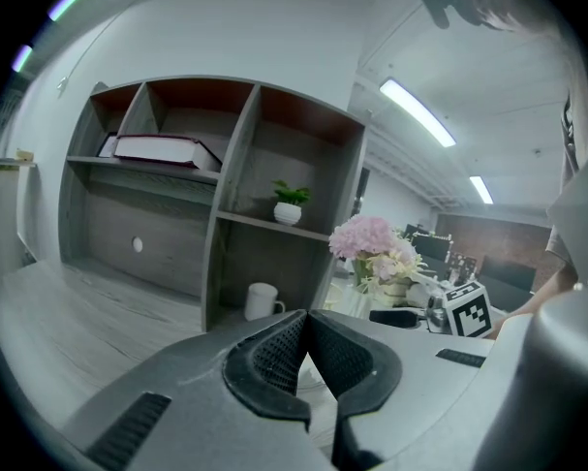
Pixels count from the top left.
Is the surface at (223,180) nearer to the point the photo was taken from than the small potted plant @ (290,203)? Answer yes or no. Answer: yes
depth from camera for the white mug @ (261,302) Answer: 36.2 centimetres, roughly.
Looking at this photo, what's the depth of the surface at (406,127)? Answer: It's roughly 157.5 centimetres from the lens.
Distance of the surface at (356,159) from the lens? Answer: 29.5 centimetres from the camera.
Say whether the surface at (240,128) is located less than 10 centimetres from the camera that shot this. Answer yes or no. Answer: no
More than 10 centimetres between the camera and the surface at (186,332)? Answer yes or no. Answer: yes
